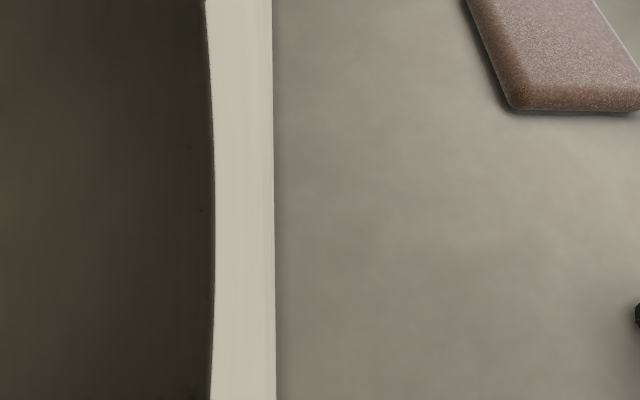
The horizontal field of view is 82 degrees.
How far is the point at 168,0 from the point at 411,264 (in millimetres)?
961

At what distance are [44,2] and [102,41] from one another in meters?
0.05

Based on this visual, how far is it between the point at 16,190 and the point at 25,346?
5.2 centimetres

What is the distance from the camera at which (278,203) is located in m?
1.15

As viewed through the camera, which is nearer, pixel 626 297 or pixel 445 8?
pixel 626 297

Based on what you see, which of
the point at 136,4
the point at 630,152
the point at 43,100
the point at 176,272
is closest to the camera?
the point at 43,100

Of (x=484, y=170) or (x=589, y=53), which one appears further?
(x=589, y=53)

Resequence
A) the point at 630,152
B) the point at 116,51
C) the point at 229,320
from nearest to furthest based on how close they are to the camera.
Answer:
1. the point at 229,320
2. the point at 116,51
3. the point at 630,152

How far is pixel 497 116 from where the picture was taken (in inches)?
56.11

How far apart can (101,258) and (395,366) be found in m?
0.93

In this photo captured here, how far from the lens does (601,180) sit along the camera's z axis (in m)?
1.32

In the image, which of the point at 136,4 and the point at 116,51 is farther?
the point at 136,4

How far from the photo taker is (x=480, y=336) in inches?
39.97

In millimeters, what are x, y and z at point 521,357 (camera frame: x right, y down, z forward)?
(550, 430, 1000)

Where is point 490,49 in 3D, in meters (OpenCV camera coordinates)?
(0.709, -0.626, 1.523)

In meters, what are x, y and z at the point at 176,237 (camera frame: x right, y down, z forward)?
(-0.121, 0.032, 0.310)

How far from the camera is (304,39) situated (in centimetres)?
152.4

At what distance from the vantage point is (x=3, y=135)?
0.372 ft

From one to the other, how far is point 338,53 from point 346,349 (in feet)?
3.72

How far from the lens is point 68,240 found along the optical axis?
0.15m

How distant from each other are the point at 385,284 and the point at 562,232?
0.64m

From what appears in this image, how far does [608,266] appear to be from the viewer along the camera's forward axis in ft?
3.81

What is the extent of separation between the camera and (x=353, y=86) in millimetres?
1423
